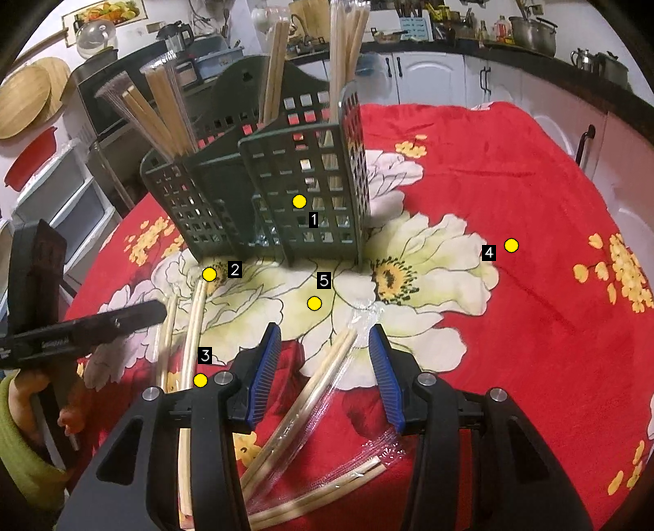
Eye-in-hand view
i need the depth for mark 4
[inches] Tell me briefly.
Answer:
Close to 6.1 inches.
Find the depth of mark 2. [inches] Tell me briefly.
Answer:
Roughly 8.2 inches from the viewpoint.
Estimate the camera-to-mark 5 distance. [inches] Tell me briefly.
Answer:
6.6 inches from the camera.
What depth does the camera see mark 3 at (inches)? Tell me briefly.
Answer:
Somewhere near 5.7 inches.
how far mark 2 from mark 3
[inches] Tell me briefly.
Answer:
That's roughly 3.8 inches.
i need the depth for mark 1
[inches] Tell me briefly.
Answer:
It's about 6.2 inches away.
